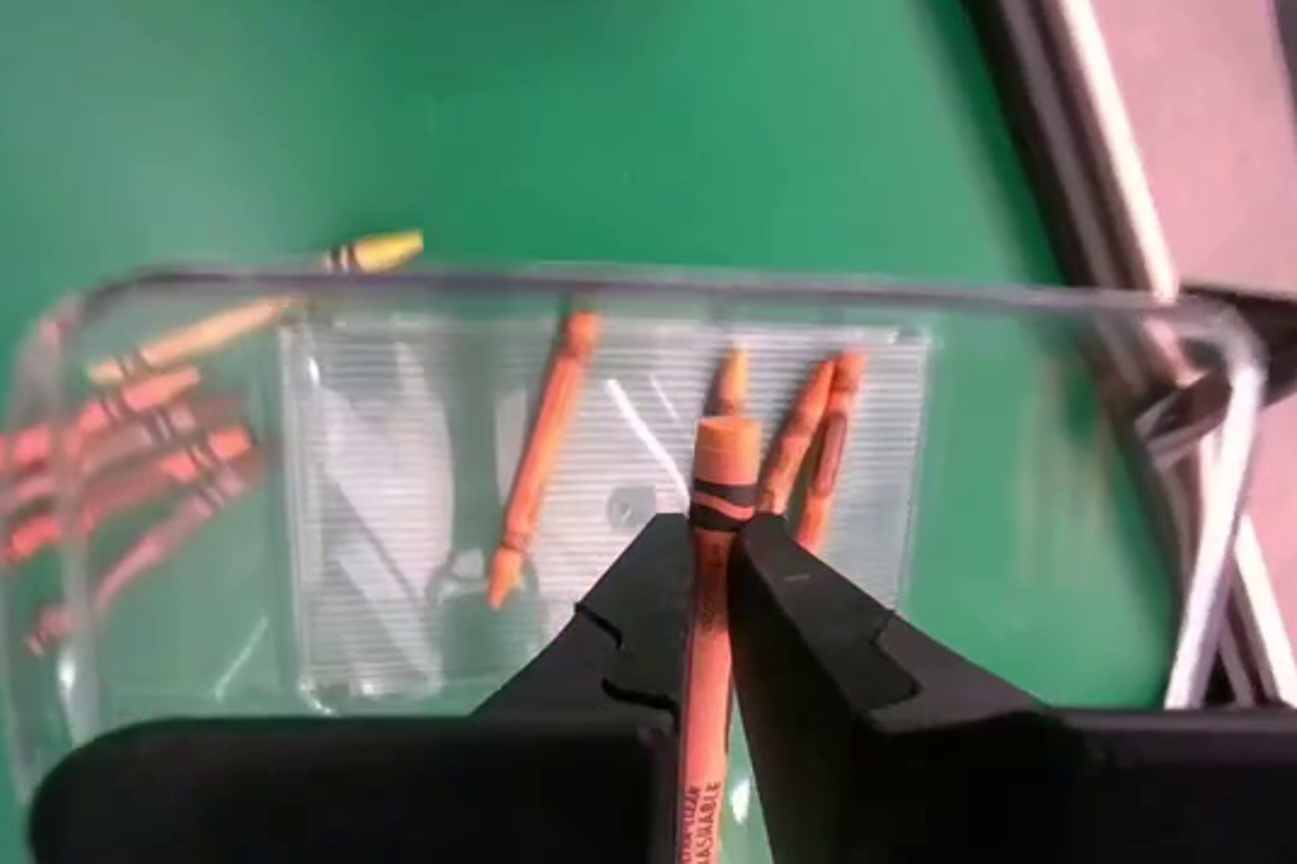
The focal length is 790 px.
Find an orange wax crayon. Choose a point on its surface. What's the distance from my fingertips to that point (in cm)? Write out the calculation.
Where the fingertips would meet: pixel (725, 555), depth: about 10.9 cm
Orange wax crayon: pixel (577, 340), depth: about 23.1 cm
Ahead = object depth - fingertip depth = 23.1 - 10.9 = 12.2 cm
Right of the fingertips: about -3.1 cm
Down from the fingertips: about -4.2 cm
Straight-line distance = sqrt(ahead^2 + right^2 + down^2) = sqrt(12.2^2 + (-3.1)^2 + (-4.2)^2) = 13.3 cm
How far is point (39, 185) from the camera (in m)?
0.199
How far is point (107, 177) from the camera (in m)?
0.202
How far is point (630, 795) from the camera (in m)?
0.034
